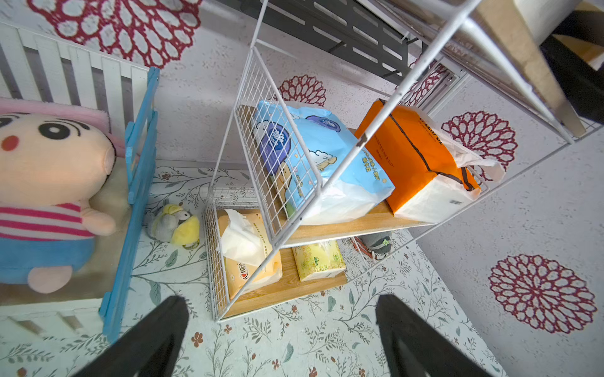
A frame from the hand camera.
<question>Which direction, right or left, in the image should the orange-and-white pack seen at (418,157) be carried to place it onto the cream-yellow pack seen at (248,257)?</question>
<answer>left</answer>
<question>Swiping the pale green pack seen at (316,261) away from the gripper: left or right, from the camera's view?</question>
<answer>right</answer>
<question>Is more or less of the plush doll found on the photo's right half than on its left half?</question>
<answer>less</answer>
<question>To make the orange-and-white pack seen at (418,157) as far from the camera as the pale green pack seen at (316,261), which way would the orange-and-white pack seen at (418,157) need to move, toward the camera or away from the camera?</question>
<answer>away from the camera</answer>
<question>Ranking the objects by how close they appear to the image's bottom edge, closest first, does the pale green pack seen at (316,261) rank above the orange-and-white pack seen at (418,157)?</question>
<answer>yes</answer>
<question>Scanning the camera image from right to left, does the cream-yellow pack seen at (248,257) show up earlier than the gripper?</question>
<answer>no</answer>
